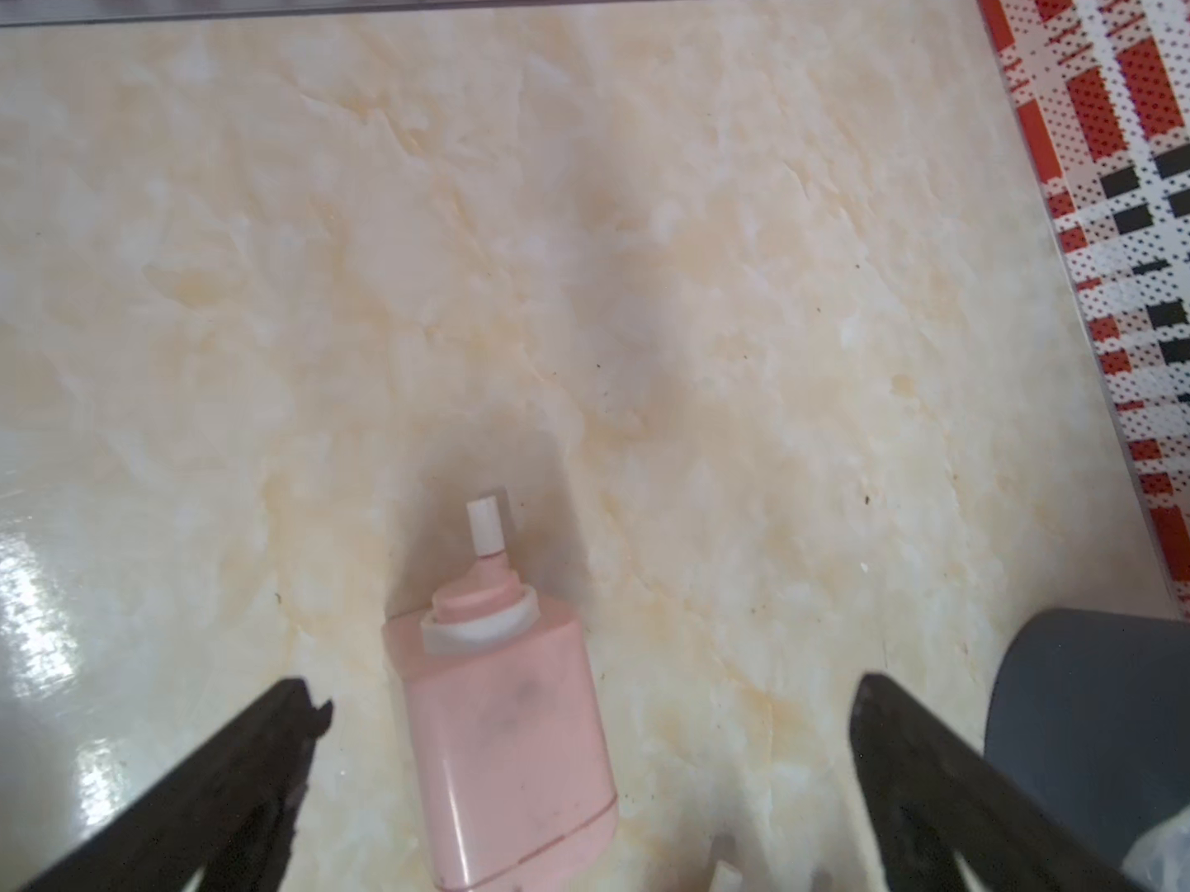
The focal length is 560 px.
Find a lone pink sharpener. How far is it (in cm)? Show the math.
Pixel: (507, 742)
Opposite edges: (407, 717), (593, 678)
Apparent size = √((593 − 407)² + (717 − 678)²) = 190 px
Actual size ≈ 5.2 cm
Depth = focal length × actual size / apparent size = 560 × 5.2 / 190 = 15.3 cm
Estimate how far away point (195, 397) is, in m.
0.197
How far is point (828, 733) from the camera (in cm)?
29.6
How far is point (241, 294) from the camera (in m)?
0.206
